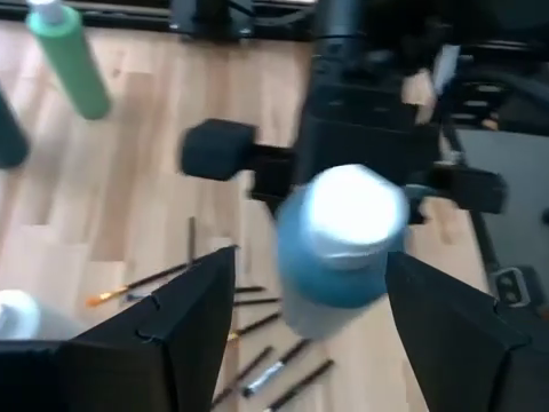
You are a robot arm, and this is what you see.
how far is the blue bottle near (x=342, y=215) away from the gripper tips 0.8 inches
